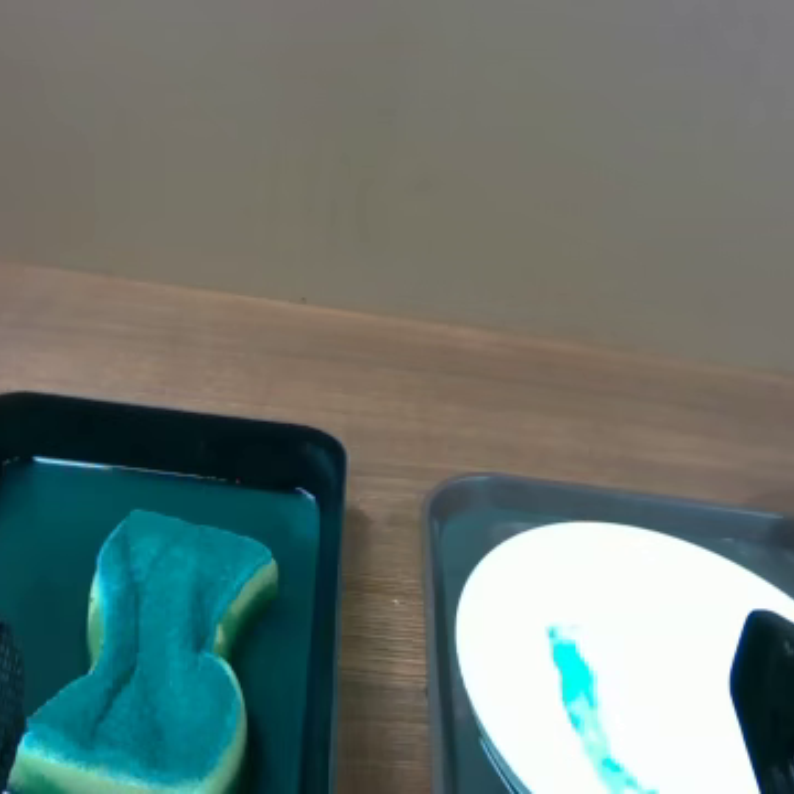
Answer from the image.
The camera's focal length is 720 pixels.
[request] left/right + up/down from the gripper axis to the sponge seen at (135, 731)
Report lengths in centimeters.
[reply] Left 7.7 cm, down 12.2 cm.
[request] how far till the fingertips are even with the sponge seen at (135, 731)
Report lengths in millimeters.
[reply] 86 mm.
